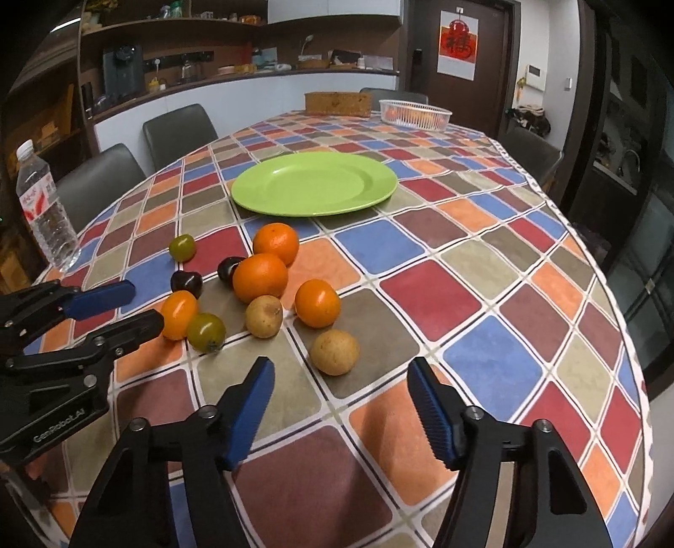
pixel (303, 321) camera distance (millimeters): 169
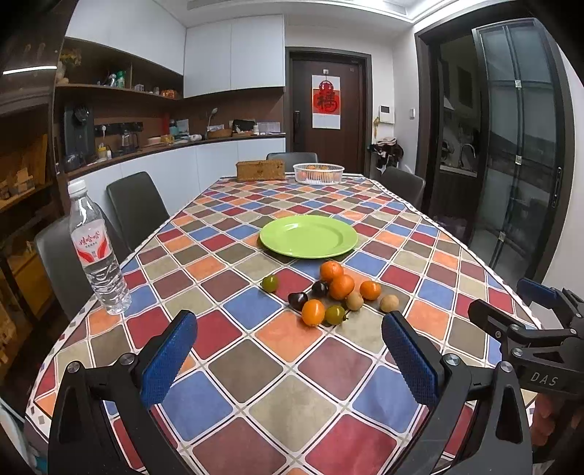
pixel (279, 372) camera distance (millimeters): 228
